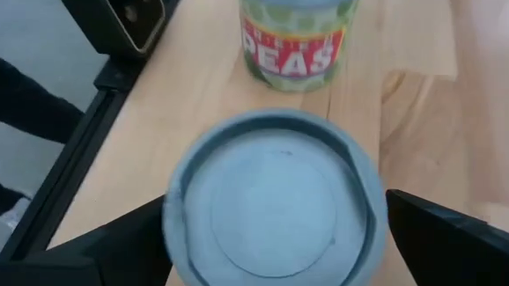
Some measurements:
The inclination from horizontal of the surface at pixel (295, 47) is 88 degrees.
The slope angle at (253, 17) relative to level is 88 degrees.
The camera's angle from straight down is 29 degrees.
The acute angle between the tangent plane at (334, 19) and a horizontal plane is 86 degrees.
